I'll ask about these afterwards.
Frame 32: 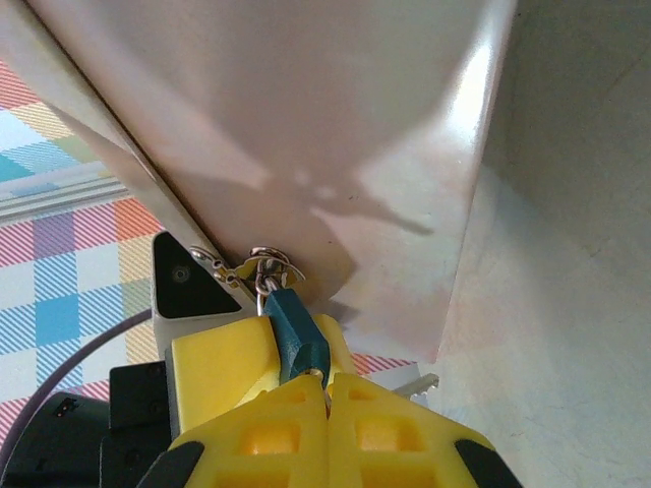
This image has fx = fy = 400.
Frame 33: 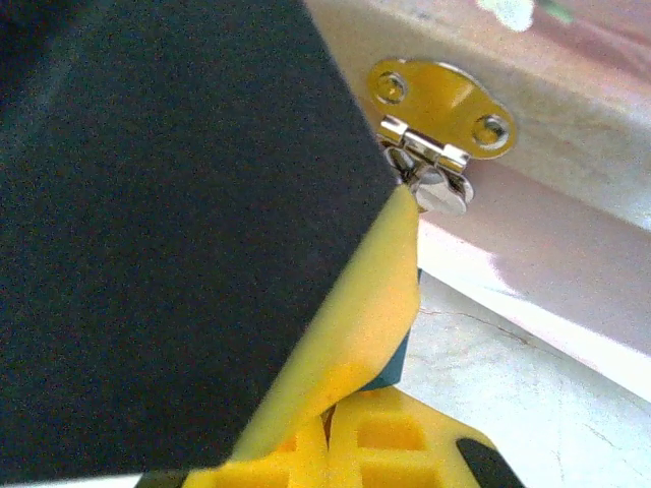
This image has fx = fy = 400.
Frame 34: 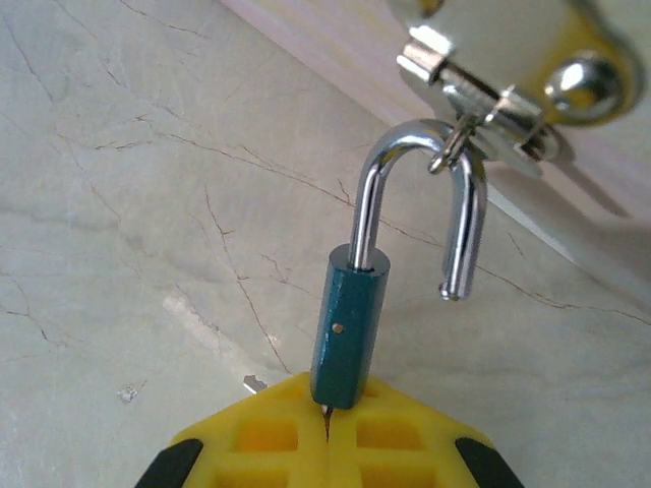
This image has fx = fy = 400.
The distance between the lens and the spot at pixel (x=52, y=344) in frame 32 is 75.6 centimetres.
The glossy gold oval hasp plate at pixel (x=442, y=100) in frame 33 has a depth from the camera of 5.9 centimetres.
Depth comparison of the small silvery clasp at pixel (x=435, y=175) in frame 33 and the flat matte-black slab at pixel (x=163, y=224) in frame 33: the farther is the small silvery clasp.
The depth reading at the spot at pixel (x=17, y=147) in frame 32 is 66.0 centimetres.
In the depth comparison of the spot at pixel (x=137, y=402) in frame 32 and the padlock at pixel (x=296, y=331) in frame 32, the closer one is the padlock at pixel (x=296, y=331) in frame 32.
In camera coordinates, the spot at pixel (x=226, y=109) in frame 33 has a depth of 3.2 centimetres.
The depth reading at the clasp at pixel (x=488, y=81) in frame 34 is 5.2 centimetres.
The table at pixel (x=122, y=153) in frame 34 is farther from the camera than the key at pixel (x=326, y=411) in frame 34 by 5.9 centimetres.
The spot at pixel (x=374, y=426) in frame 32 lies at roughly 7.2 centimetres from the camera.
